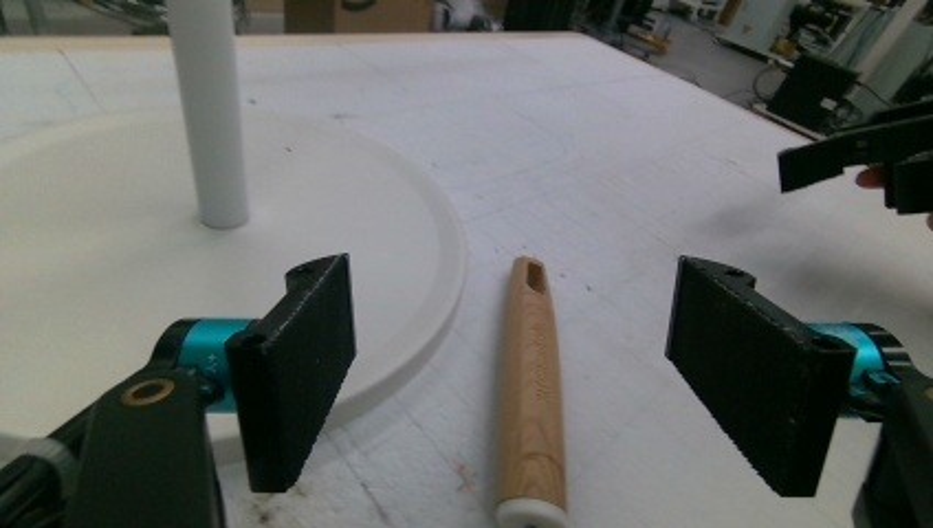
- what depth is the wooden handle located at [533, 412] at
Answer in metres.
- 0.153 metres
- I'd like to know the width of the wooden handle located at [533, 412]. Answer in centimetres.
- 2.0 centimetres
